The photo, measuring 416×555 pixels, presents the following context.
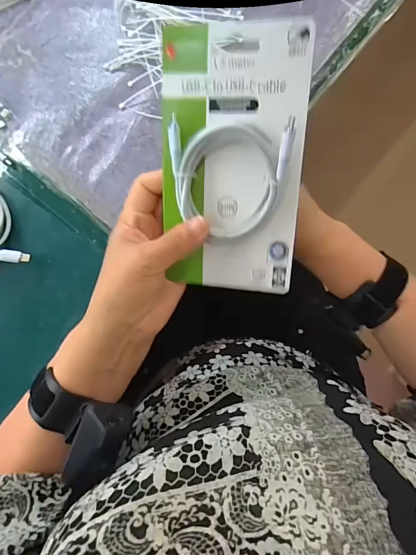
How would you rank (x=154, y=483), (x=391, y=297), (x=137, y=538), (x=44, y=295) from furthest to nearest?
(x=44, y=295)
(x=391, y=297)
(x=154, y=483)
(x=137, y=538)

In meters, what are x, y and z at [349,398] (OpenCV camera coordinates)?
(0.099, 0.084, 0.255)

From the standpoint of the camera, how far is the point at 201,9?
0.388m

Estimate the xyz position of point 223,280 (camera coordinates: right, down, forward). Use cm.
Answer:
(1.3, 0.2, 29.6)

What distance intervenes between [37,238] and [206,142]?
235 mm

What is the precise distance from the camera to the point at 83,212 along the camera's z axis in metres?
0.388

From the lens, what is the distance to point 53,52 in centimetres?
39.8

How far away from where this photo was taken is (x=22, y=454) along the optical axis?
0.285 meters

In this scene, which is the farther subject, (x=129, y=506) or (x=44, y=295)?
(x=44, y=295)

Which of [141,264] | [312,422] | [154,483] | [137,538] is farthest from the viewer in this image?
[141,264]

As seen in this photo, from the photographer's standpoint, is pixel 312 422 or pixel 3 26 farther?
pixel 3 26

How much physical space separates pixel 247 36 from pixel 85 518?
11.95 inches

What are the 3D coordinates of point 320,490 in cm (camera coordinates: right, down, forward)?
(5.9, 11.1, 19.2)

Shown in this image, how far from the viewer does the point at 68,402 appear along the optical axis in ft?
0.911

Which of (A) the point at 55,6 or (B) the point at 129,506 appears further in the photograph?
(A) the point at 55,6

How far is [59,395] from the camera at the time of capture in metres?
0.276

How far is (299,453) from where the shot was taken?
0.209 metres

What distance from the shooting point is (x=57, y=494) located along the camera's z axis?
28.0 cm

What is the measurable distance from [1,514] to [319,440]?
0.745ft

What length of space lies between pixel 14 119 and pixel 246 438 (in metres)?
0.390

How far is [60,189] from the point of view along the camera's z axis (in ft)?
1.280

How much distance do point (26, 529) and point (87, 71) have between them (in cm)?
41.8

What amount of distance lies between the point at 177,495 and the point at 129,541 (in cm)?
3.2
